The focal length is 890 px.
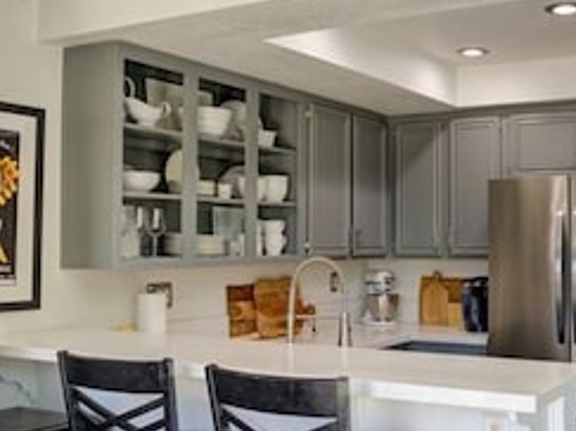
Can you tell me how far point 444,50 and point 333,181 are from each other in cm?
92

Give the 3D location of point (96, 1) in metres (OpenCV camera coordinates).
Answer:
(-0.70, -0.78, 3.53)

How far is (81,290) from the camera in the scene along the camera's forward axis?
383 cm

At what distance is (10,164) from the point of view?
3.54 metres

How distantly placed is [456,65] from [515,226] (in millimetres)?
1137

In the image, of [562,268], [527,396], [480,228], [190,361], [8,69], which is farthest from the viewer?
[480,228]

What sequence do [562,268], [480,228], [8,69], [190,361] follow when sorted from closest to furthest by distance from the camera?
[190,361]
[8,69]
[562,268]
[480,228]

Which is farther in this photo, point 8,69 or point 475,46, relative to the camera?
point 475,46

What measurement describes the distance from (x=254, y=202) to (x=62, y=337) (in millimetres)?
1247

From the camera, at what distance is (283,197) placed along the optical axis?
4573mm

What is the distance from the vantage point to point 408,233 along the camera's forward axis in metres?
5.45

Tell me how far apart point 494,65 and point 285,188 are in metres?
1.50

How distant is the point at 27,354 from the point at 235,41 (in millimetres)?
1465

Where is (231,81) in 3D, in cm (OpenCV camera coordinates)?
(-25, -60, 421)

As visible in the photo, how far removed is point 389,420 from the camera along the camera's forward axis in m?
2.57

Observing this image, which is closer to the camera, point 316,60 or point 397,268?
point 316,60

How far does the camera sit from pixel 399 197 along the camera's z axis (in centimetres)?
548

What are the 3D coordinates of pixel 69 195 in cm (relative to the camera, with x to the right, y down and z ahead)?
(-86, -7, 373)

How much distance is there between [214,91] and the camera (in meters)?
4.22

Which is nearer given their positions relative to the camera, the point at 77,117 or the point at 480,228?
the point at 77,117

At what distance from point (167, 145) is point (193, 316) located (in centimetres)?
93

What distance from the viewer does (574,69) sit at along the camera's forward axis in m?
4.92

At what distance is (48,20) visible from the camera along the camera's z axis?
3655 millimetres
